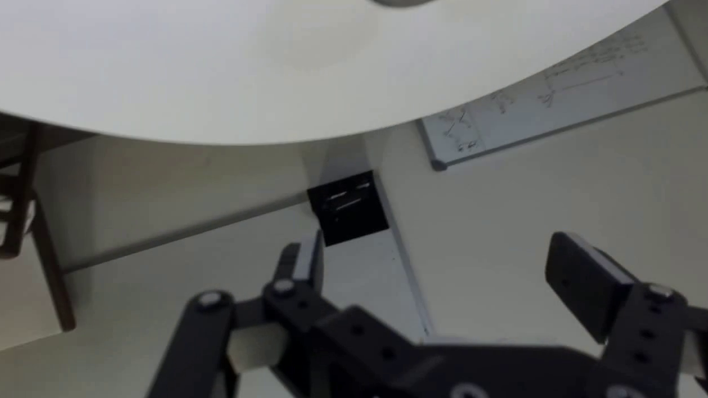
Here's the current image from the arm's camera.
Query: The spot at column 120, row 98 and the spot at column 368, row 177: which one is nearer to the camera?
Result: the spot at column 120, row 98
Query: Give me the depth of the spot at column 376, row 188.
Result: approx. 4.2 feet
Query: checking depth order, the spot at column 488, row 13 or the spot at column 638, row 163 nearer the camera?
Result: the spot at column 488, row 13
Query: From the camera, how far is the spot at column 549, row 325?
Result: approx. 3.9 feet
Query: Can you tell how far the spot at column 390, row 178 is from the camera?
Result: approx. 4.4 feet
